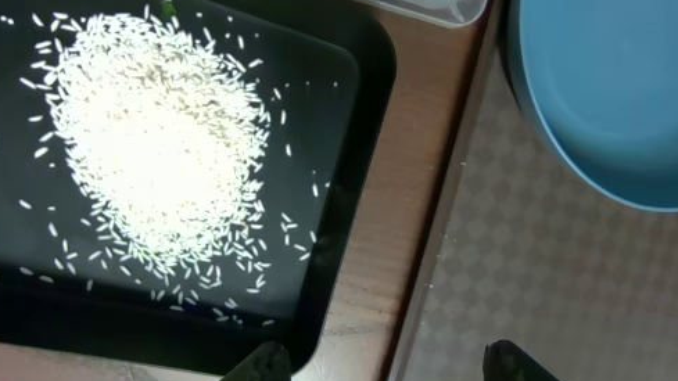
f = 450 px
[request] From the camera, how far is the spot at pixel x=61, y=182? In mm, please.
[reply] 238 millimeters
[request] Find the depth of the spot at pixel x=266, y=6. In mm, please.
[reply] 233 millimeters
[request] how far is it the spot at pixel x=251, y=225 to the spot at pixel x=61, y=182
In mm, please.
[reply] 94 millimeters
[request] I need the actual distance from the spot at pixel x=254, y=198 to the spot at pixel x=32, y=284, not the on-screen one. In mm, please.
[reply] 118 millimeters
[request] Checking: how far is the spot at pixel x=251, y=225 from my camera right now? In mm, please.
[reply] 253 millimeters
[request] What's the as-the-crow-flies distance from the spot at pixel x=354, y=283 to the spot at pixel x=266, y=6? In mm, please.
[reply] 159 millimeters
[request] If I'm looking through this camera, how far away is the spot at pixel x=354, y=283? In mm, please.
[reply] 268 millimeters
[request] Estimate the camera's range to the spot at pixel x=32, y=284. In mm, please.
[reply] 241 millimeters
